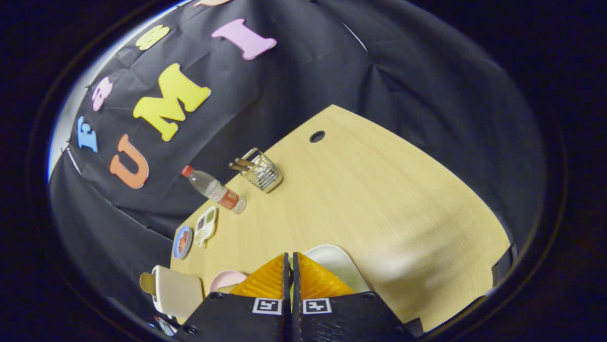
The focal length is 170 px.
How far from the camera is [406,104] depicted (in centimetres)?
63.4

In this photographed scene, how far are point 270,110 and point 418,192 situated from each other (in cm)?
69.3

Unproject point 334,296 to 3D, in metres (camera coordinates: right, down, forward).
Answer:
(0.018, 0.080, 0.067)

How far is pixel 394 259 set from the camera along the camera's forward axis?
7.68 inches

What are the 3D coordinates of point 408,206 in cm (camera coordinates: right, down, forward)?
(18.3, 6.8, 24.1)

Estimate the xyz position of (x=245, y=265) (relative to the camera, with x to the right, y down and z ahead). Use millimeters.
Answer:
(-146, 272, 338)

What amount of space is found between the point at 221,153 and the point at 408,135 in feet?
3.254

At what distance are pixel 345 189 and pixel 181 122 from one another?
0.776 meters

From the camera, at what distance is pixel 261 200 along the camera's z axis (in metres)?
0.478

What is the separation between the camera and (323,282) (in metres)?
0.084

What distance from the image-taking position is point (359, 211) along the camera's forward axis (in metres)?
0.291

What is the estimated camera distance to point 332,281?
0.084 meters

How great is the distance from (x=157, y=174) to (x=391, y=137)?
3.495ft

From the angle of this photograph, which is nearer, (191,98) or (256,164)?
(256,164)

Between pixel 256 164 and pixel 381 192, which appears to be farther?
pixel 256 164

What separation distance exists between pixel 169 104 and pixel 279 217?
77.0 centimetres

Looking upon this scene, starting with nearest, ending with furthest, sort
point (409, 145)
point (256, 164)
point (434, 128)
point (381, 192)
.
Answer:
point (381, 192) → point (409, 145) → point (256, 164) → point (434, 128)

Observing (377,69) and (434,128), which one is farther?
(377,69)

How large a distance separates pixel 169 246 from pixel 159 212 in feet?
1.017

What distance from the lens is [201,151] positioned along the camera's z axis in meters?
0.704

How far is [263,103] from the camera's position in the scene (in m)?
0.686

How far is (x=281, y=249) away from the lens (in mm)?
323

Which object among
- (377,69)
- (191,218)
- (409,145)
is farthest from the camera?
(191,218)
